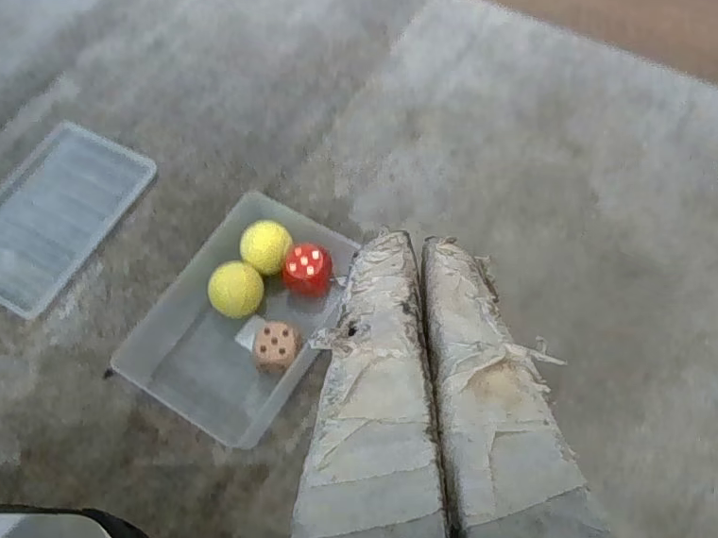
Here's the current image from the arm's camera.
Q: What is the distance between the camera and the spot at (8,232)? I need it in millimeters. Format: JSON
A: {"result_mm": 839}
Q: Tell me how far into the scene the spot at (685,395) sits, measured from the camera. I need it in millimeters. Format: JSON
A: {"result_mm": 690}
Q: I want the depth gap: how far behind the spot at (258,405) is the spot at (384,178)? I need it in millimeters. Format: JSON
A: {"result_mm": 142}
Q: I'd like the distance from the camera to the spot at (371,212). I need it in millimeters. Format: JSON
A: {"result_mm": 822}
Q: Tell me the distance from the viewpoint to the spot at (70,430). I need it in millimeters. Format: JSON
A: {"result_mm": 706}
Q: Measure the straight-line distance from the spot at (384,178) to the spot at (333,168). I need it in millimeters. Format: JSON
A: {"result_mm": 75}
